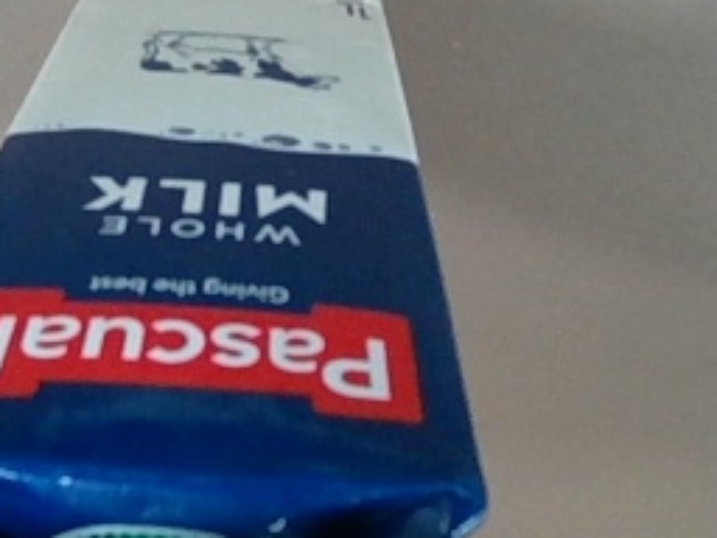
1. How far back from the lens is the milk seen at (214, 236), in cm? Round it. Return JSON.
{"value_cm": 15}
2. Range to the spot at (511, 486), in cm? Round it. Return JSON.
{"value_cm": 52}
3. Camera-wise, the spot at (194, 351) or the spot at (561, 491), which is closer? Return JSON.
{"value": "spot at (194, 351)"}
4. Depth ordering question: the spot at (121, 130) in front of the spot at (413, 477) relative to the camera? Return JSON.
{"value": false}
